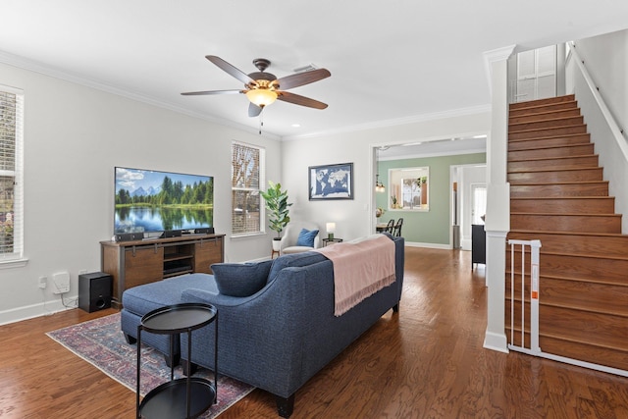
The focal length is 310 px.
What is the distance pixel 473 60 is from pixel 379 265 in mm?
2393

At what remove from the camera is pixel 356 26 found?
2.63 meters

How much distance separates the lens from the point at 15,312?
3.17 meters

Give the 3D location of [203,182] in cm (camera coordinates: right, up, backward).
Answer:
(-180, 45, -503)

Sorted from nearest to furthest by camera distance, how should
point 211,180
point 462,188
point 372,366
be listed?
point 372,366 < point 211,180 < point 462,188

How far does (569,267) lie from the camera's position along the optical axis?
2695mm

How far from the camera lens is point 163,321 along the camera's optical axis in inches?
65.0

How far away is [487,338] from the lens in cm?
263

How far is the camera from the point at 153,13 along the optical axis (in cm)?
245

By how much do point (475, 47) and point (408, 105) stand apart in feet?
5.58

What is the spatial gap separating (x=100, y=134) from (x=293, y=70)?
255 cm

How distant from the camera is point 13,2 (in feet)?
7.61

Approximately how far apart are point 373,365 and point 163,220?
345 cm

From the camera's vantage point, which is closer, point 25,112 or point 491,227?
point 491,227

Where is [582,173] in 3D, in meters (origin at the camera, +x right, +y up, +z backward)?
(3.06, 0.41, -3.51)

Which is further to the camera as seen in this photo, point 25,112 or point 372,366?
point 25,112

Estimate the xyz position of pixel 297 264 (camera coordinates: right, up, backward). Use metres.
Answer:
(-0.10, -0.34, -1.90)

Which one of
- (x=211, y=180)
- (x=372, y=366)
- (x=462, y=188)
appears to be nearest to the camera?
(x=372, y=366)

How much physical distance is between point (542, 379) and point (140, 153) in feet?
16.1

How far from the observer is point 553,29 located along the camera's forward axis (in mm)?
2680

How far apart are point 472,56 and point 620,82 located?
54.0 inches

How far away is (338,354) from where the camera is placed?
2.32 meters

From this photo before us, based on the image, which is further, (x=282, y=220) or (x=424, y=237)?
(x=424, y=237)
